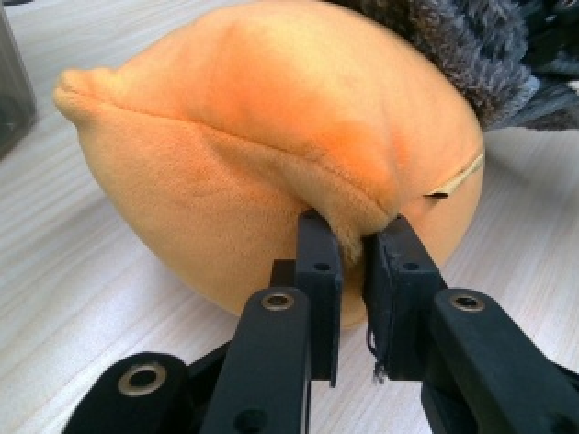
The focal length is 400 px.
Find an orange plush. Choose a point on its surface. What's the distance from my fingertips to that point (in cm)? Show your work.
Where the fingertips would meet: pixel (348, 247), depth ≈ 11.4 cm
Orange plush: pixel (280, 114), depth ≈ 10.2 cm
Forward = object depth - fingertip depth = 10.2 - 11.4 = -1.2 cm
Right of the fingertips ≈ -1.8 cm
Down from the fingertips ≈ -3.4 cm
Straight-line distance = √(forward² + right² + down²) = √((-1.2)² + (-1.8)² + (-3.4)²) = 4.0 cm
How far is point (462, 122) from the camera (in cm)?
13.3
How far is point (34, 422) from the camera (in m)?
0.135
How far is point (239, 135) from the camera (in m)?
0.099
